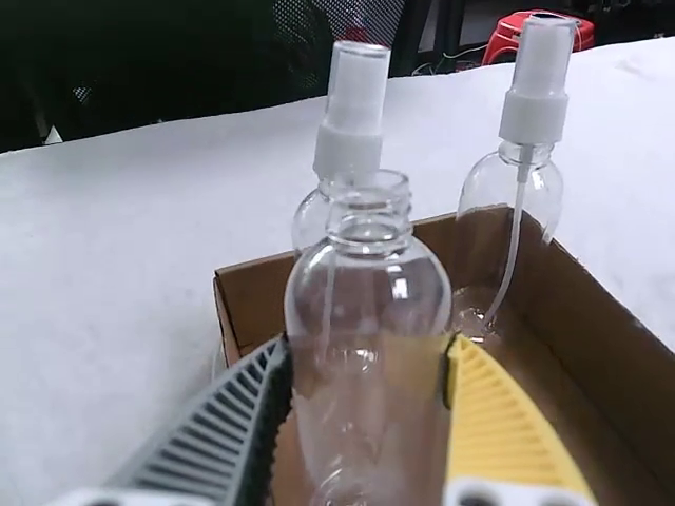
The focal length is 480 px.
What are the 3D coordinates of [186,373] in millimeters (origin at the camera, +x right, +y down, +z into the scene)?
(-76, 59, 239)

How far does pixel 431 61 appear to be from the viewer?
2.153m

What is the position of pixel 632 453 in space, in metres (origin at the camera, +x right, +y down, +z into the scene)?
(0.126, 0.085, 0.204)

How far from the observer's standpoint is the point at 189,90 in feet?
1.774

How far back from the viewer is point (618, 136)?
0.393m

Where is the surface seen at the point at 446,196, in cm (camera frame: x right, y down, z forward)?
(7.9, -4.2, 34.2)

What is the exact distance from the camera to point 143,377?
237 millimetres

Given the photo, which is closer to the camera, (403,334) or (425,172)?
(403,334)

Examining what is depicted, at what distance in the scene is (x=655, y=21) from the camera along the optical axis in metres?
1.374

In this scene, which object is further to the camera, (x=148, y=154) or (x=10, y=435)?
(x=148, y=154)

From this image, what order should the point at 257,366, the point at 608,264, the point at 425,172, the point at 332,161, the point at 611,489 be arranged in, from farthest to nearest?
the point at 425,172 > the point at 608,264 > the point at 611,489 > the point at 332,161 > the point at 257,366

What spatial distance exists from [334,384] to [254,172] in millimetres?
281

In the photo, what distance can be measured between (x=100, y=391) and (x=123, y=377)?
1.2cm

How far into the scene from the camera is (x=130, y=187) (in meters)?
0.365

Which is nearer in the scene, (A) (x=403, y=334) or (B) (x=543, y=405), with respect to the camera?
(A) (x=403, y=334)

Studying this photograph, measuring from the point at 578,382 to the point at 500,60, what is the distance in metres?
1.606

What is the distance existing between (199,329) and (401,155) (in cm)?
21.5

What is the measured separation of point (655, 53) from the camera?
0.518 meters

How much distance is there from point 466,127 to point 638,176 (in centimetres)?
13.6

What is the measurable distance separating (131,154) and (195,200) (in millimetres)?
97

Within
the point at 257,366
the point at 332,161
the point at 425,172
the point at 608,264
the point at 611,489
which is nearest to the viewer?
the point at 257,366

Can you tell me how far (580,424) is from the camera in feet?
0.705

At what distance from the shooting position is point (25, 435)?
216mm
